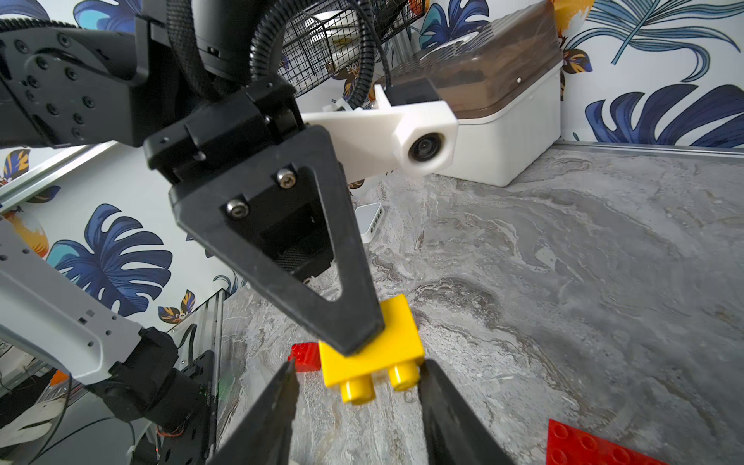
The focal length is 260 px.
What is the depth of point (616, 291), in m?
0.268
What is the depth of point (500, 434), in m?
0.228
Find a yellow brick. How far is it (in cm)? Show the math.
Location: (393, 352)
Endpoints: (322, 369), (419, 337)
Size in pixels = sqrt((419 - 322)^2 + (369 - 337)^2) = 102 px
Actual size: about 3.3 cm
Depth = focal length * actual size / size in pixels = 260 * 3.3 / 102 = 8.4 cm
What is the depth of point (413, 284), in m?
0.399
